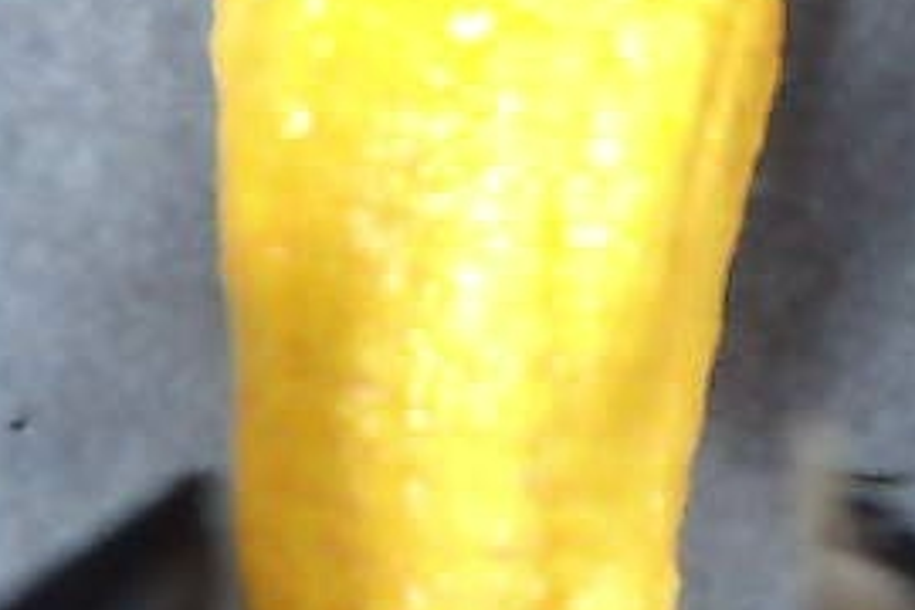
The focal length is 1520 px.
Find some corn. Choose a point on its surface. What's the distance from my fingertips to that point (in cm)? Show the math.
Where the fingertips would meet: at (523, 510), depth ~ 13.4 cm
Corn: at (482, 323), depth ~ 10.0 cm
Forward = object depth - fingertip depth = 10.0 - 13.4 = -3.4 cm
Right of the fingertips ~ -0.3 cm
Down from the fingertips ~ -1.9 cm
Total distance = sqrt(forward**2 + right**2 + down**2) = sqrt((-3.4)**2 + (-0.3)**2 + (-1.9)**2) = 3.9 cm
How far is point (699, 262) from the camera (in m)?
0.107
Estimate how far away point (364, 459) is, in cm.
10.2
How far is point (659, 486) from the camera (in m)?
0.108
